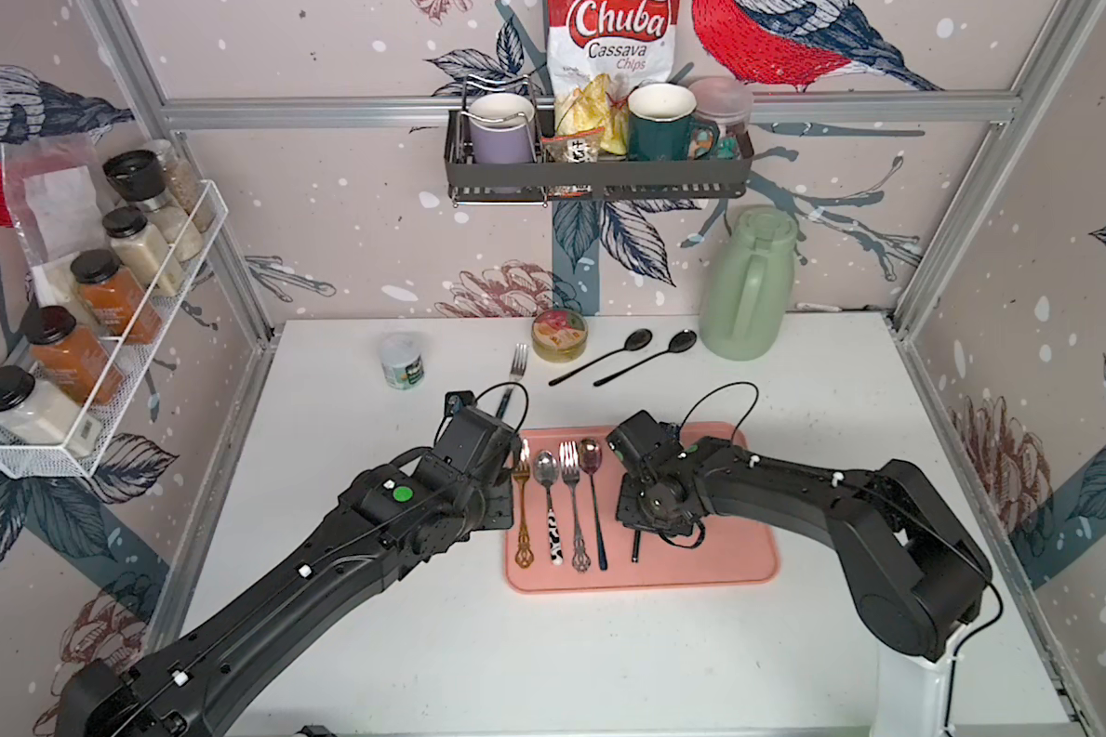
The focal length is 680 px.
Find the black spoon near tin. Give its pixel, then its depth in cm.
(641, 337), 120.3 cm
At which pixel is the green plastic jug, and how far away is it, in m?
(742, 307), 1.031 m
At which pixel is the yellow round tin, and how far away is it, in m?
(559, 335), 1.170 m
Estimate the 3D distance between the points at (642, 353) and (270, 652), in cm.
84.8
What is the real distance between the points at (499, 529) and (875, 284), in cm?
91.7
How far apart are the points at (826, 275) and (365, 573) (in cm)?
104.4
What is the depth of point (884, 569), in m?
0.507
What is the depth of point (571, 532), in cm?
96.6
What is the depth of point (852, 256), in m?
1.217
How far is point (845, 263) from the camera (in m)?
1.225
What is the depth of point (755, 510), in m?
0.644
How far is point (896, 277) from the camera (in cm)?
124.9
